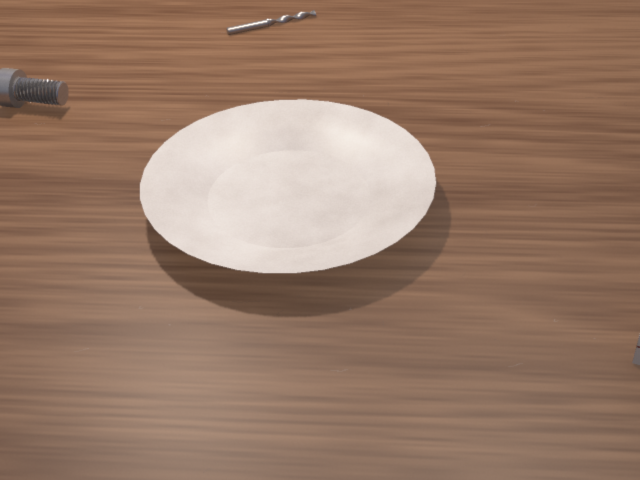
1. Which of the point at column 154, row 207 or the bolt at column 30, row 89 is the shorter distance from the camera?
The point at column 154, row 207
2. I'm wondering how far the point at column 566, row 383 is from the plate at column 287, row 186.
19.5 cm
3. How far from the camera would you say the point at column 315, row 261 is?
46.2 cm
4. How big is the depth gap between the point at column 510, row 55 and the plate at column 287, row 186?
12.0 cm
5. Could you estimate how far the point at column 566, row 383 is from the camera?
41.8 cm
